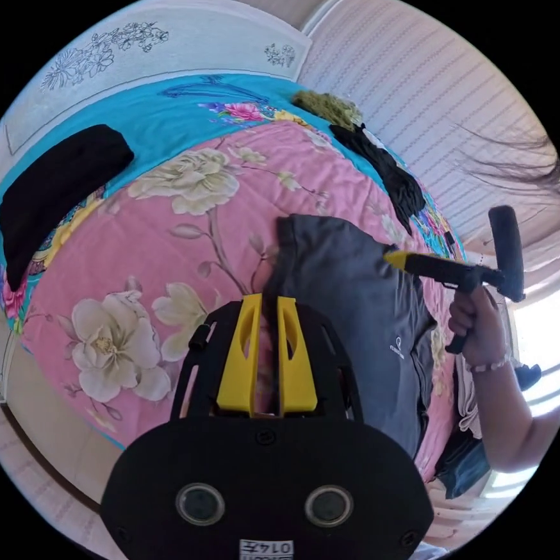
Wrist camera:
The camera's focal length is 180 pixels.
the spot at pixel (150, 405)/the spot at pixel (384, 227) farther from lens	spot at pixel (384, 227)
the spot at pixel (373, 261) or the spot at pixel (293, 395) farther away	spot at pixel (373, 261)
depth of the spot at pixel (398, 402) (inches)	9.3
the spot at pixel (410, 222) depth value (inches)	21.2
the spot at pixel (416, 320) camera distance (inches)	14.1
